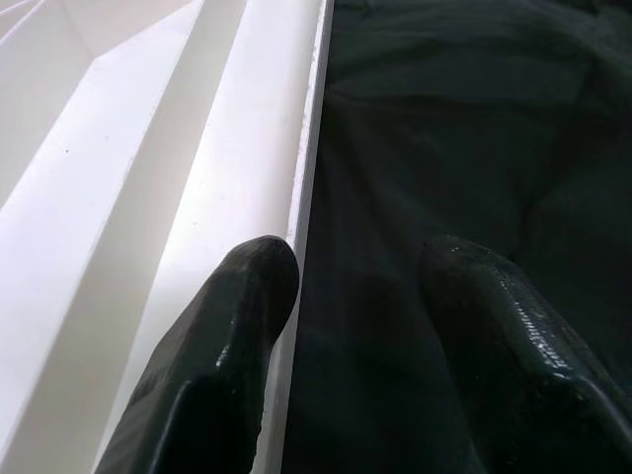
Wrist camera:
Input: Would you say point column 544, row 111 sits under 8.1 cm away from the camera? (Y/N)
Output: N
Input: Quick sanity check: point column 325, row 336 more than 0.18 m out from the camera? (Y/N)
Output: N
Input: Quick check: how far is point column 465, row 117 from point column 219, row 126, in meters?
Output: Around 0.106 m.
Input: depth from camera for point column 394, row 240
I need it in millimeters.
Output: Point column 394, row 240 sits about 138 mm away.
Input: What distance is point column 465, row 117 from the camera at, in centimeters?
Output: 16.9 cm from the camera.
